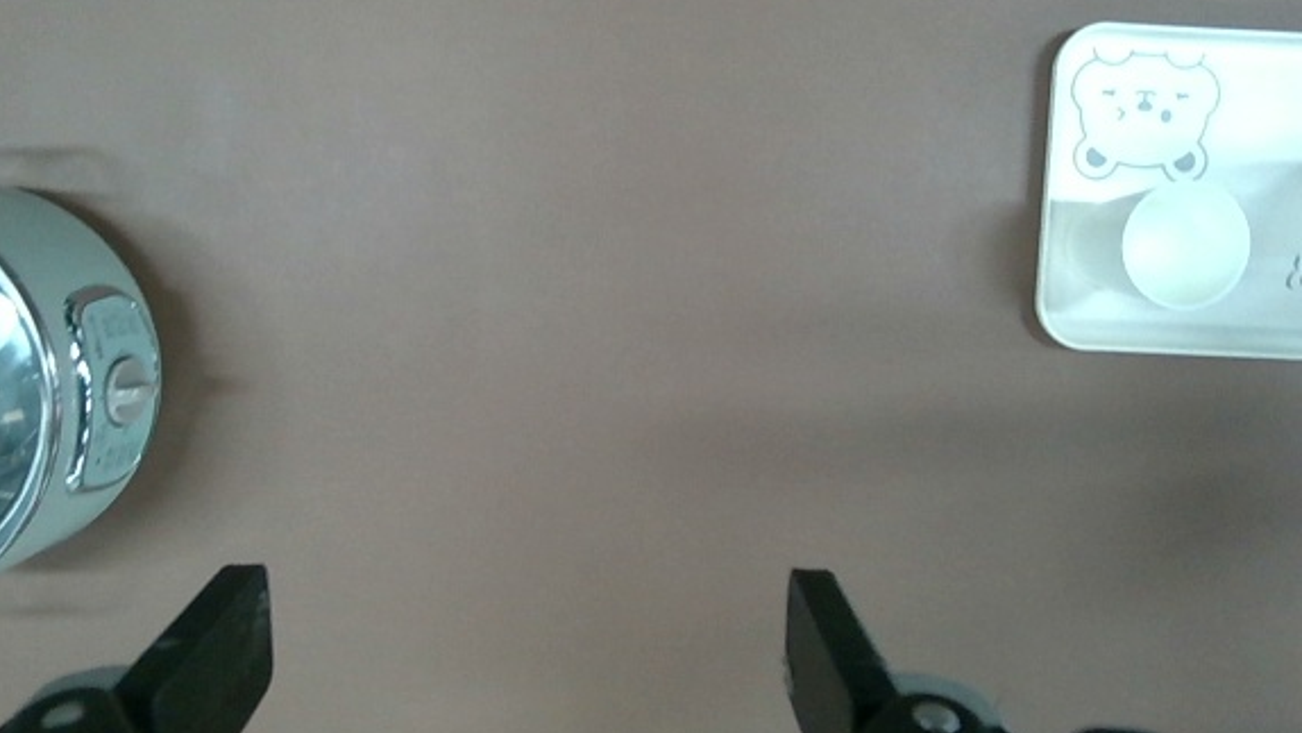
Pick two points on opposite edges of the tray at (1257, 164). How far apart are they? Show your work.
Physical size ~ 22.2 cm
Edges: (1166, 352), (1180, 28)
Size in the image = sqrt((1180 - 1166)**2 + (352 - 28)**2) = 324 px
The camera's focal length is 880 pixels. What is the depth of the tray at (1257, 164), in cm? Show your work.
Distance from the camera = focal length * physical size / size in the image = 880 * 22.2 / 324 = 60.3 cm
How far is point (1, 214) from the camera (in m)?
0.51
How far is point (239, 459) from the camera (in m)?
0.61
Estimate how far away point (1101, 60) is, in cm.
59.6
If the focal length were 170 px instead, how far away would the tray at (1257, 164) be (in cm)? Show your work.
Distance from the camera = focal length * physical size / size in the image = 170 * 22.2 / 324 = 11.6 cm
